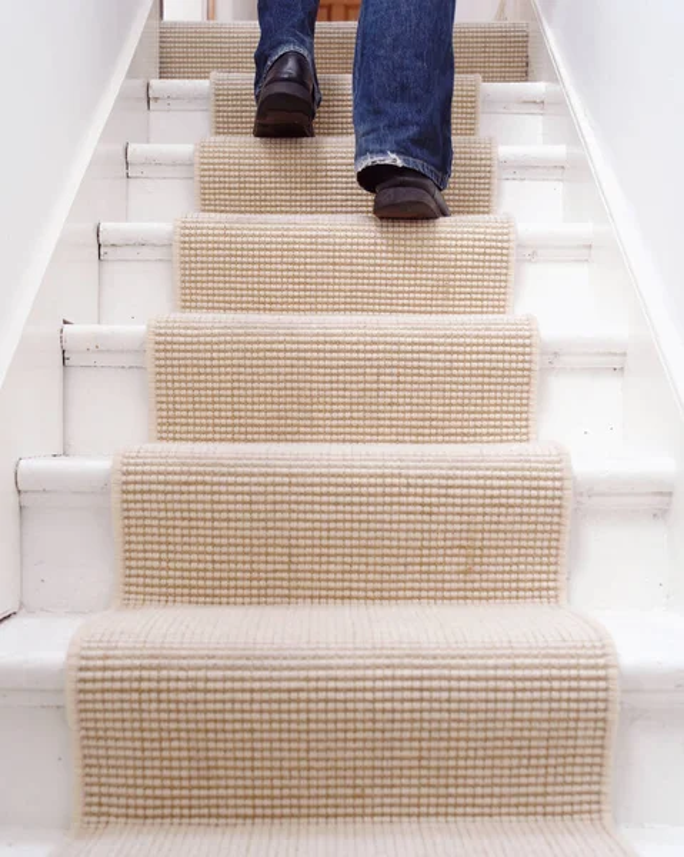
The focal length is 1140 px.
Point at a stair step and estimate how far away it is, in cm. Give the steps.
Position in the image: (594, 544)
Edges: (23, 533), (663, 527)
Apparent span = sqrt((663 - 23)^2 + (533 - 527)^2) = 640 px
Real span: about 90.8 cm
Distance from the camera = focal length * real span / apparent span = 1140 * 90.8 / 640 = 161.7 cm
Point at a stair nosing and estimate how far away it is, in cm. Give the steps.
Position in the image: (132, 343)
Edges: (63, 343), (624, 347)
Apparent span = sqrt((624 - 63)^2 + (347 - 343)^2) = 561 px
Real span: about 87.6 cm
Distance from the camera = focal length * real span / apparent span = 1140 * 87.6 / 561 = 178.0 cm
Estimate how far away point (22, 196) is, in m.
1.677
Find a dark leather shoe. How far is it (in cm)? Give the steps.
Position in the image: (286, 99)
Edges: (279, 136), (296, 52)
Apparent span = sqrt((296 - 279)^2 + (136 - 52)^2) = 86 px
Real span: about 16.2 cm
Distance from the camera = focal length * real span / apparent span = 1140 * 16.2 / 86 = 214.7 cm
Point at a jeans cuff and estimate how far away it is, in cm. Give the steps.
Position in the image: (401, 163)
Edges: (357, 156), (450, 176)
Apparent span = sqrt((450 - 357)^2 + (176 - 156)^2) = 95 px
Real span: about 16.4 cm
Distance from the camera = focal length * real span / apparent span = 1140 * 16.4 / 95 = 196.8 cm
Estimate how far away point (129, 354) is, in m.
1.776
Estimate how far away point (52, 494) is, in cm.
160.9
